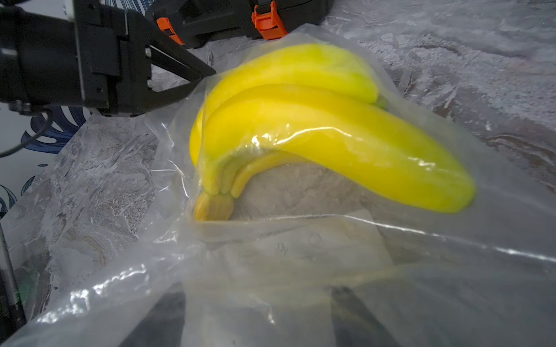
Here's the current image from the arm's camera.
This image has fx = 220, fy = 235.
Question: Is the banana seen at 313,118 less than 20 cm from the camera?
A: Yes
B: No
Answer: A: Yes

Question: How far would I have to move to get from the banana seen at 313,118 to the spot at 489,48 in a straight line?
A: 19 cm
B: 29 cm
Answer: A: 19 cm

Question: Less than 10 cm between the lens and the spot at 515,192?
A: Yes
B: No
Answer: B: No

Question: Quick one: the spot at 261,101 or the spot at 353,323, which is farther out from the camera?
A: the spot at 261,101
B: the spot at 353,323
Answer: A: the spot at 261,101

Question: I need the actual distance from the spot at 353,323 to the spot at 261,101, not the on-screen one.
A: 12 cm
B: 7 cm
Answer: A: 12 cm

